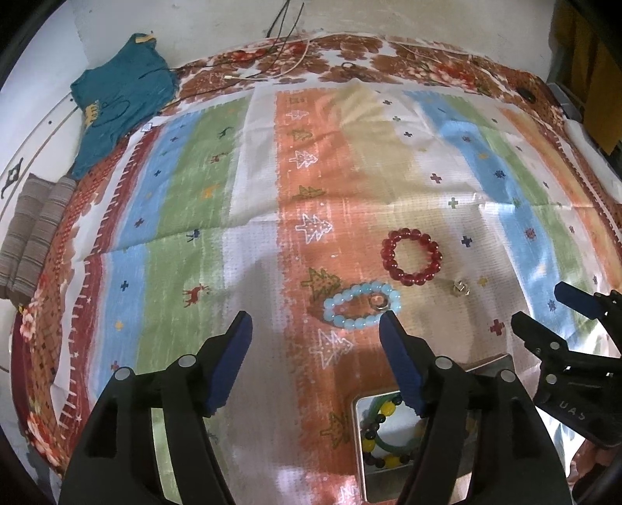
How far is the striped cloth at [194, 194] from where the picture was taken?
a) 15.1cm b) 65.6cm c) 31.5cm d) 7.3cm
c
Assess if pixel [383, 297] is at a larger distance from the camera than the open metal tin at [388, 427].
a) No b) Yes
b
which is nearer, pixel [207, 284] or pixel [247, 211]
a) pixel [247, 211] b) pixel [207, 284]
b
How far from pixel [472, 295] is the open metal tin at [388, 427]?
a) 5.5cm b) 30.0cm c) 9.7cm d) 17.1cm
d
Tell which is farther away: pixel [451, 341] or pixel [200, 121].
a) pixel [200, 121] b) pixel [451, 341]
a
Estimate how far from the lens pixel [138, 313] is.
a) 23.3cm b) 12.5cm
a
Pixel [472, 295] closer than 10cm to the lens?
a) No b) Yes
a
Q: distance between pixel [200, 121] and the striped cloth at [194, 194]?
a) 50.4cm b) 12.8cm c) 100.0cm d) 25.4cm
d
